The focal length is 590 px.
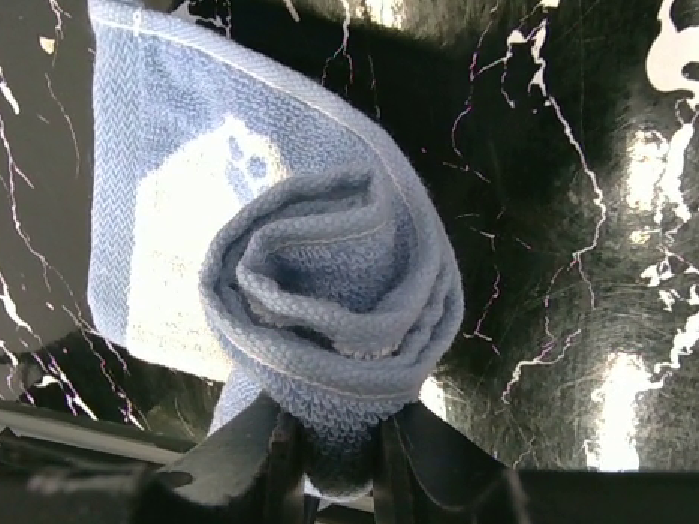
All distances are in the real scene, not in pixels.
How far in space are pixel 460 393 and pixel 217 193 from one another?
0.366ft

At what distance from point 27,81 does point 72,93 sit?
0.019m

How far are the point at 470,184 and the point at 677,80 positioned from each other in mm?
56

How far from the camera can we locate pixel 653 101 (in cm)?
14.0

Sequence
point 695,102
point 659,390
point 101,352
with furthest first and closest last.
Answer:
1. point 101,352
2. point 659,390
3. point 695,102

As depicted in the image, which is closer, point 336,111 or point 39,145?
point 336,111

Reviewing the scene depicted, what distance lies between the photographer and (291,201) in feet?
0.438

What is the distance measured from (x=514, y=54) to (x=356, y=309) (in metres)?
0.076

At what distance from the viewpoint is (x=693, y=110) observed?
138 mm

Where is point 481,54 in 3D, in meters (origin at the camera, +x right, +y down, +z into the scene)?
(0.033, -0.052, 0.149)

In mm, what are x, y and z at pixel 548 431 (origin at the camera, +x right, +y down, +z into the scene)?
(72, 61, 209)

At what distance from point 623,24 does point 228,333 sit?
111 millimetres

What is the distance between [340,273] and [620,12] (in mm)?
86

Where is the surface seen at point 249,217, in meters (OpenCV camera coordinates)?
(-0.022, -0.010, 0.130)

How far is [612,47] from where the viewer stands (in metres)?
0.138

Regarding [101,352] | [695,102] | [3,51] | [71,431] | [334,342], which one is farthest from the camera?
[71,431]

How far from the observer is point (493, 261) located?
0.588 ft

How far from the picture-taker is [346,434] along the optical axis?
11.4cm

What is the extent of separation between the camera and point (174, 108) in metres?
0.168

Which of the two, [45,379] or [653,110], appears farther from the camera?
[45,379]

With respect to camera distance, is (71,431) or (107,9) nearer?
(107,9)

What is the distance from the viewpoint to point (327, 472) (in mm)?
121

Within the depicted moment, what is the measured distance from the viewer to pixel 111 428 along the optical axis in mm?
328
